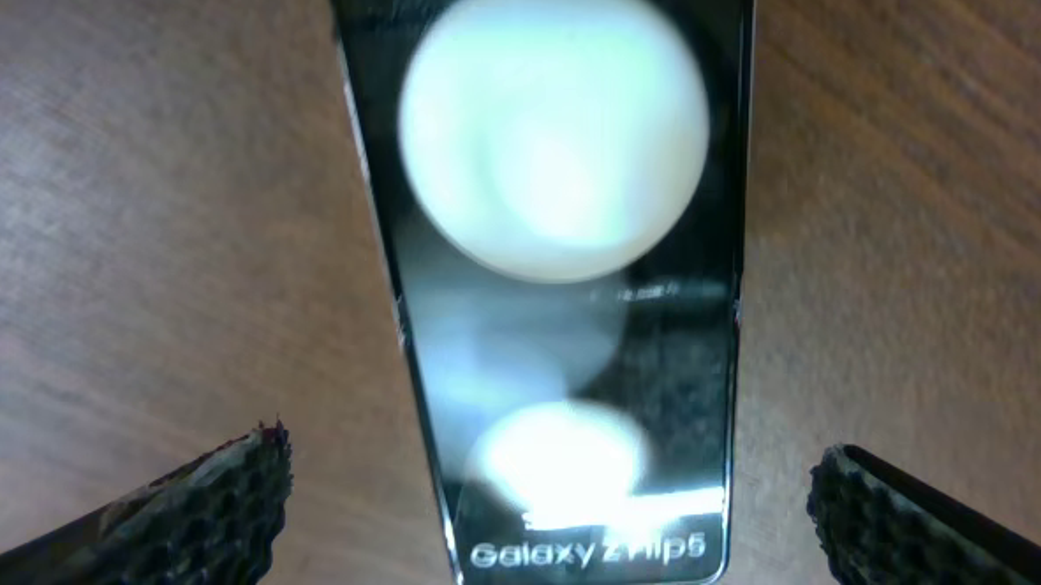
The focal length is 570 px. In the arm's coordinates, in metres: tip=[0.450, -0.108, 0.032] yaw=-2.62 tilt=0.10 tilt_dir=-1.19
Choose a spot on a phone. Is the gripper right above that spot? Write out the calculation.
Phone: pixel (571, 335)
Going straight down, the gripper lands at: (555, 371)
Gap right in the image ≈ 0.004 m
Gap up in the image ≈ 0.009 m
Image right, in the arm's axes = (cos(yaw), sin(yaw)) = (cos(-2.62), sin(-2.62)) = (-0.867, -0.498)
Image up, in the arm's axes = (-sin(yaw), cos(yaw)) = (0.498, -0.867)
Move = gap right · image right + gap up · image up = 0.004 · (-0.867, -0.498) + 0.009 · (0.498, -0.867) = (0.001, -0.010) m
Target = tip + move = (0.450, -0.108) + (0.001, -0.010) = (0.451, -0.118) m
Distance to move = √(0.001² + (-0.010)²) = 0.010 m
Lined up (within 0.02 m)? 0.010 < 0.02, so yes
